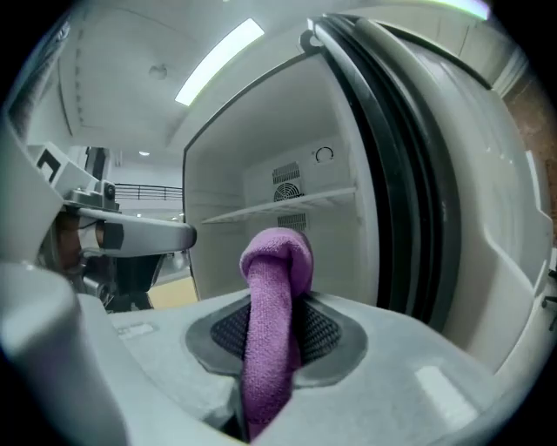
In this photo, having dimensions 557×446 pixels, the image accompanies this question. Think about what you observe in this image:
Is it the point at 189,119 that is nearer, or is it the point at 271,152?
the point at 271,152

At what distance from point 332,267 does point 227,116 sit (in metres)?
0.405

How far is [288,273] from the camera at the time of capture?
0.082 m

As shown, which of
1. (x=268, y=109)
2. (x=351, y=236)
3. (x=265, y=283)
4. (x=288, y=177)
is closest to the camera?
(x=265, y=283)

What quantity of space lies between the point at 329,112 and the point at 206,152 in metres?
0.323

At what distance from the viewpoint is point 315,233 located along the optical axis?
31.8 cm

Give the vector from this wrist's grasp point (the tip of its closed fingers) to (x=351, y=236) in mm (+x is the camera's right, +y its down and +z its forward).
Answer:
(164, -22, 163)

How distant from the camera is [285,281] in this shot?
0.077m

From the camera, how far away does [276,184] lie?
0.379 meters

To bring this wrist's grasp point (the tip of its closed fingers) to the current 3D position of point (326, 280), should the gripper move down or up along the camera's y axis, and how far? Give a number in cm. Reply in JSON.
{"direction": "down", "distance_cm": 9.5}

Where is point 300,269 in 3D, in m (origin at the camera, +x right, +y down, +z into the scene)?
(0.013, 0.030, 0.082)

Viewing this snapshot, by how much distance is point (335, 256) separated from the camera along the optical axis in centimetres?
29.3

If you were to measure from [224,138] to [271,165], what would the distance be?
6.14 inches

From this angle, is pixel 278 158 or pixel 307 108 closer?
pixel 307 108

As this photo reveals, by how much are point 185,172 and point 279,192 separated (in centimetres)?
25.9

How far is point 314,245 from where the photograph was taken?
1.053ft

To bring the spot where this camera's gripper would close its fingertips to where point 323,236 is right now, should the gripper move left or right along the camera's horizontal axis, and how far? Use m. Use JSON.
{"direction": "right", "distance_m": 0.111}

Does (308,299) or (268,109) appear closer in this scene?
(308,299)

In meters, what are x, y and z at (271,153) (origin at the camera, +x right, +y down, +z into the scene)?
(-0.024, -0.206, 0.369)

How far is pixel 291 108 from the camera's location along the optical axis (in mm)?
214

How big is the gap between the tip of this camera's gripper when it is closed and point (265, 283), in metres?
0.039

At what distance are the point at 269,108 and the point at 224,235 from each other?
1.099 feet

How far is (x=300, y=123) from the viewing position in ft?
0.864

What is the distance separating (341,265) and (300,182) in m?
0.232

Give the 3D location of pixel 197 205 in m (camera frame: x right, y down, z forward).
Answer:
(-0.211, -0.045, 0.306)

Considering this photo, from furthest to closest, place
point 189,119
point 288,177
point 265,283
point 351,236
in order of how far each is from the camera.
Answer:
point 189,119, point 288,177, point 351,236, point 265,283

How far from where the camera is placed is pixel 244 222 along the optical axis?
1.419ft
